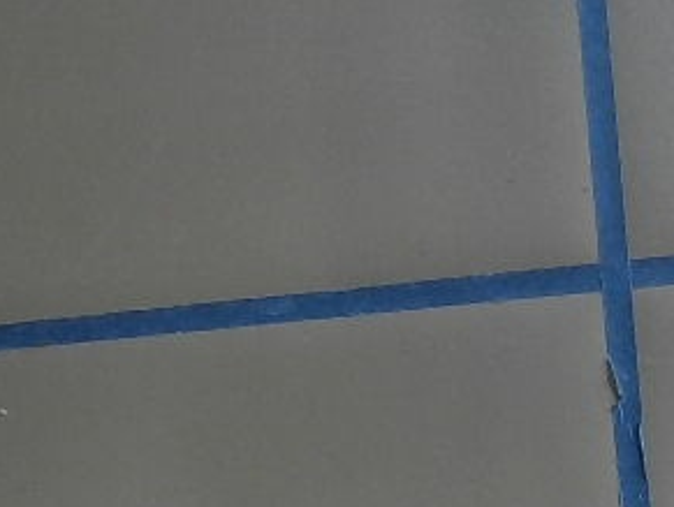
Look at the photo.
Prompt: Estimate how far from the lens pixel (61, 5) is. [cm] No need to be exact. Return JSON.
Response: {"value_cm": 43}

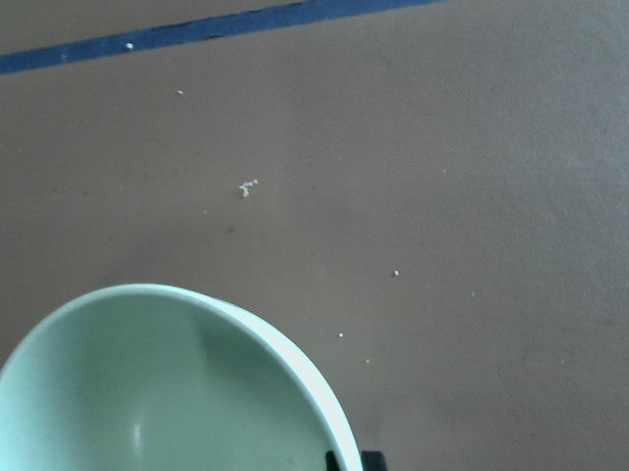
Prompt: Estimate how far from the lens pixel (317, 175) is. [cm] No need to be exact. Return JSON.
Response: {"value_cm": 20}

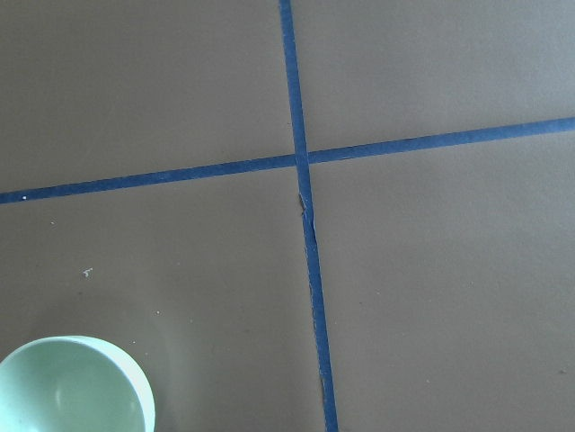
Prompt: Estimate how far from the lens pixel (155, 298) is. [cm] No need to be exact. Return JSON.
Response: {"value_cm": 36}

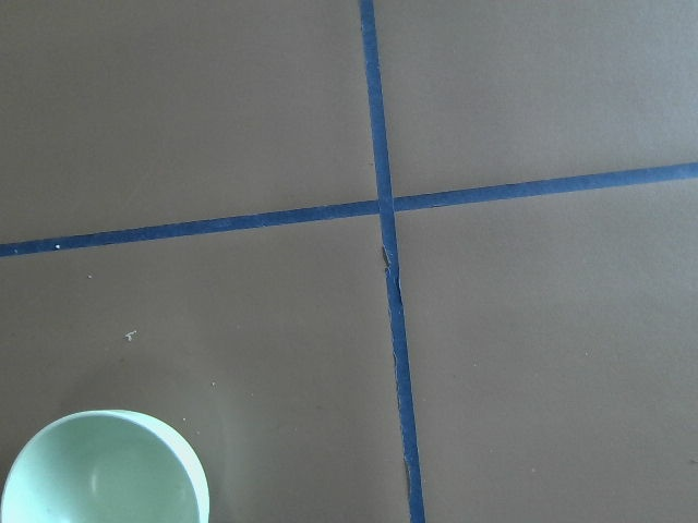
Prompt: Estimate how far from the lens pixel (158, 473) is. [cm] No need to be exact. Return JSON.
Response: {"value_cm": 36}

